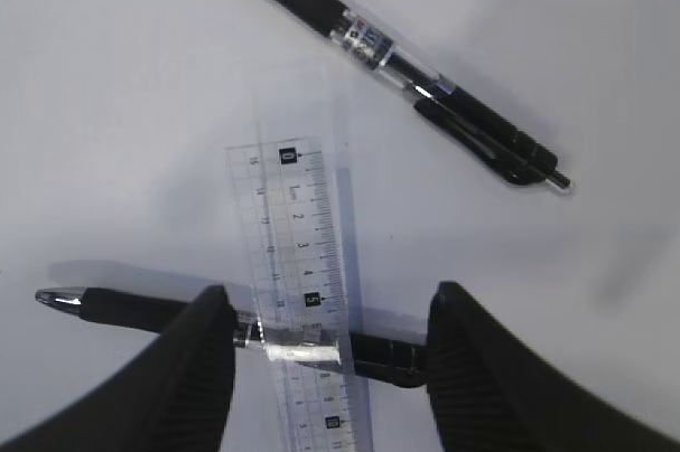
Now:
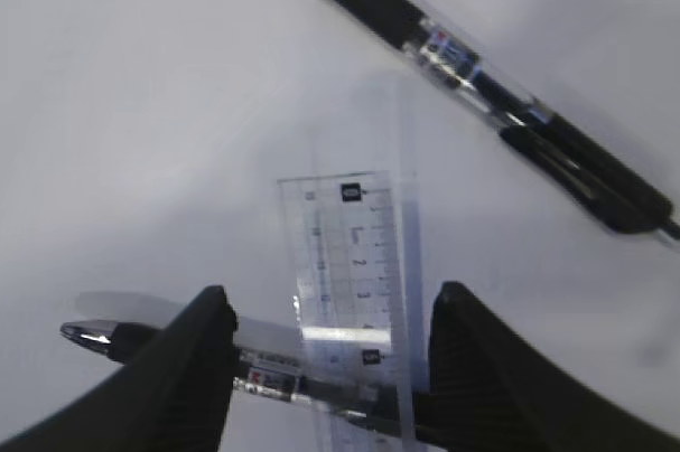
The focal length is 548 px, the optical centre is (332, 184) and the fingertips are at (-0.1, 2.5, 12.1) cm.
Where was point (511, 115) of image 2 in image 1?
[421, 89]
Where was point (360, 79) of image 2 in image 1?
[294, 64]
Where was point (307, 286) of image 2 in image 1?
[254, 240]
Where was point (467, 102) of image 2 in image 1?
[385, 80]
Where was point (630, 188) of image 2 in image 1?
[520, 146]
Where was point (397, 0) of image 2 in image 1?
out of view
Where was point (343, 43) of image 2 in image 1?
[279, 33]
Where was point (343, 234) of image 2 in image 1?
[283, 193]
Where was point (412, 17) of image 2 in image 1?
[337, 9]
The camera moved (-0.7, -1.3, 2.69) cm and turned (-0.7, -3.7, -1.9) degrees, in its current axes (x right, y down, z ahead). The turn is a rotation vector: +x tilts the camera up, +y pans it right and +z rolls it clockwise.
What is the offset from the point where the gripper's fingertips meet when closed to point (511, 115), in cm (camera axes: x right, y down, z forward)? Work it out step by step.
Same point in image 1: (421, 89)
Lens distortion: small
Corrected for the turn = (421, 89) rotated by (0.7, 3.7, 1.9) degrees = (461, 84)
Disparity in x = 461 − 511 = -50 px
Pixels from centre = 461 − 332 = 129 px
Depth = (focal length × move right − pixels from centre × move ahead) ÷ disparity = (548 × (-0.7) − 129 × 2.69) ÷ (-50) = (-383.6 − 347.01) ÷ (-50) = -730.61 ÷ (-50) = 14.6 cm
Right of the camera = (x − centre x) × depth ÷ focal length = (511 − 332) × 14.6 ÷ 548 = 4.8 cm
Down from the camera = (y − centre y) × depth ÷ focal length = (115 − 184) × 14.6 ÷ 548 = -1.8 cm
From the fingertips = (right, down, depth) − fingertips = (4.8, -1.8, 14.6) − (-0.1, 2.5, 12.1) = (4.9, -4.3, 2.5) cm
Would closing now pinch that exact spot? no
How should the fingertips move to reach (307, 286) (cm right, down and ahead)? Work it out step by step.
Same point in image 1: (254, 240)
Lens distortion: small
Corrected for the turn = (254, 240) rotated by (0.7, 3.7, 1.9) degrees = (288, 231)
Disparity in y = 231 − 286 = -55 px
Pixels from centre = 231 − 184 = 47 px
Depth = (focal length × move down − pixels from centre × move ahead) ÷ disparity = (548 × (-1.3) − 47 × 2.69) ÷ (-55) = (-712.4 − 126.43) ÷ (-55) = -838.83 ÷ (-55) = 15.3 cm
Right of the camera = (x − centre x) × depth ÷ focal length = (307 − 332) × 15.3 ÷ 548 = -0.7 cm
Down from the camera = (y − centre y) × depth ÷ focal length = (286 − 184) × 15.3 ÷ 548 = 2.8 cm
From the fingertips = (right, down, depth) − fingertips = (-0.7, 2.8, 15.3) − (-0.1, 2.5, 12.1) = (-0.6, 0.3, 3.2) cm
Would closing now pinch that exact spot? no
